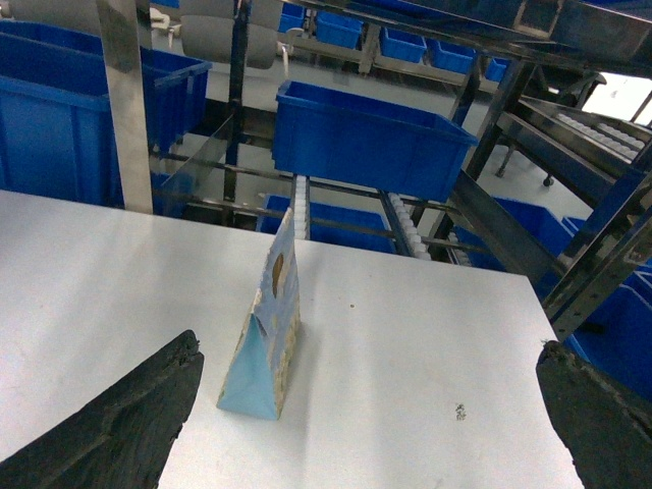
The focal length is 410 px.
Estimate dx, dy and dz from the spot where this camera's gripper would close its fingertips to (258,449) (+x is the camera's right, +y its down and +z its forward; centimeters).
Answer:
(-7.3, 14.3, 24.4)

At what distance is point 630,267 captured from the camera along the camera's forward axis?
669 millimetres

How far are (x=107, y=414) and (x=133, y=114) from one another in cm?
46.7

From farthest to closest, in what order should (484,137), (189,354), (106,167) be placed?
(484,137) > (106,167) > (189,354)

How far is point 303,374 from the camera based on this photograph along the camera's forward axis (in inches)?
16.20

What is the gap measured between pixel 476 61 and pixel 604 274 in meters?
0.67

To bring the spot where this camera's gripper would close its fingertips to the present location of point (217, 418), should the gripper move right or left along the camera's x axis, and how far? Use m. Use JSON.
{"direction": "left", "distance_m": 0.112}

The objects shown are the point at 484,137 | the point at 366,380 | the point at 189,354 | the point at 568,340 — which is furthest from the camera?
the point at 484,137

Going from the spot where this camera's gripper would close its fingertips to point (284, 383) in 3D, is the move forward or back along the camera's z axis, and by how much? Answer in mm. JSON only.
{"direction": "forward", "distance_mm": 279}

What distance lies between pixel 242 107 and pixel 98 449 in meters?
1.21

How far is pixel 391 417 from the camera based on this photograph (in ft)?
1.30

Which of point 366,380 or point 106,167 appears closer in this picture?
point 366,380

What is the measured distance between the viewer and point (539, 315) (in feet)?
1.91

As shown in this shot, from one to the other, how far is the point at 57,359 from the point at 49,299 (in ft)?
0.26

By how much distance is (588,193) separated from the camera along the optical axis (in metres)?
0.79

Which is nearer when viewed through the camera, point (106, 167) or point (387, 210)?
point (106, 167)

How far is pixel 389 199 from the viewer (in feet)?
3.21

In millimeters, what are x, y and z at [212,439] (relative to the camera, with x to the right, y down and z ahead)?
(-103, 157, 344)

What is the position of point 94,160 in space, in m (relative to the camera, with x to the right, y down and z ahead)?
(-0.339, -0.134, 0.571)

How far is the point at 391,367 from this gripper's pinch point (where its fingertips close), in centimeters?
35.9

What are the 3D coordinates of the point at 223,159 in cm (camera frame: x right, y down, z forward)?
(-33.5, -29.1, 123.3)

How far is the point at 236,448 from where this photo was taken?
0.34 m

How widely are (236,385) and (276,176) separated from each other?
2.564ft

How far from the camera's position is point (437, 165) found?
37.90 inches

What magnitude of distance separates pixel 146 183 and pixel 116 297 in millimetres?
157

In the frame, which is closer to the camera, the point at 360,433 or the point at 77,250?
the point at 360,433

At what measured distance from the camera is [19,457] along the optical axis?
62mm
